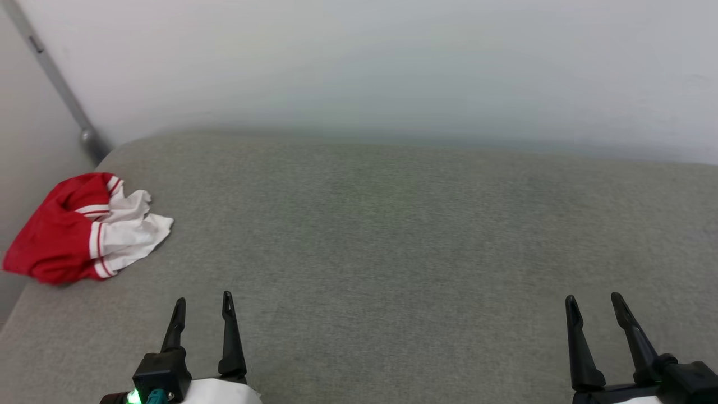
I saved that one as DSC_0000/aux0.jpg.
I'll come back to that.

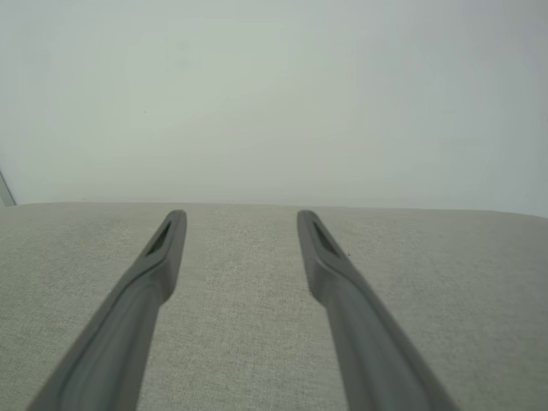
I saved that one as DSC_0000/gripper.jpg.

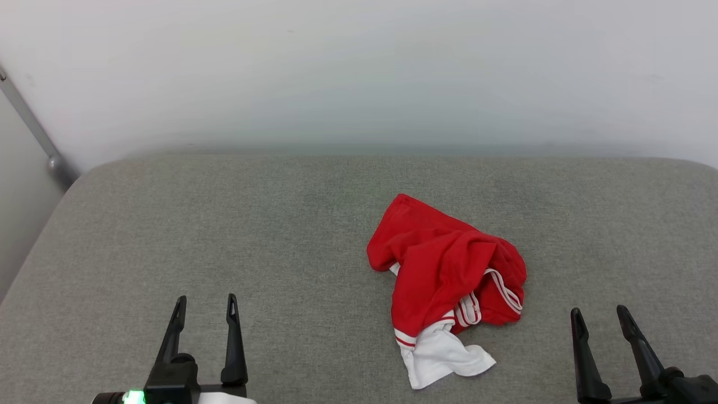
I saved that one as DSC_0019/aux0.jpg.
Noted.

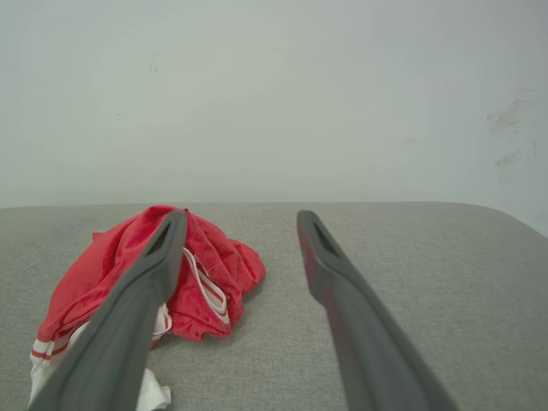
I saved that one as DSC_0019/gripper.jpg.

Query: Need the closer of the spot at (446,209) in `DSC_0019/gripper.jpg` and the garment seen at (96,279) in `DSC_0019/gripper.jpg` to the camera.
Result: the garment seen at (96,279) in `DSC_0019/gripper.jpg`
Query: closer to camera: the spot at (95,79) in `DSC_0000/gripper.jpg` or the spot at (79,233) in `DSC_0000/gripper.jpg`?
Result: the spot at (79,233) in `DSC_0000/gripper.jpg`
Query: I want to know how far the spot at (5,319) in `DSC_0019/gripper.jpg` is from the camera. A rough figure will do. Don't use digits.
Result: twenty-six centimetres
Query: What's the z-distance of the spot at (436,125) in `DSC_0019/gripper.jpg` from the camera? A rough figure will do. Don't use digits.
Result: sixty-two centimetres
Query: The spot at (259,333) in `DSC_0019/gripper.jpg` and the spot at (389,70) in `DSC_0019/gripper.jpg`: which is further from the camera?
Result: the spot at (389,70) in `DSC_0019/gripper.jpg`
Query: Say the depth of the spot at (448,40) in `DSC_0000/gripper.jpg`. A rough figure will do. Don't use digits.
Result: fifty-one centimetres
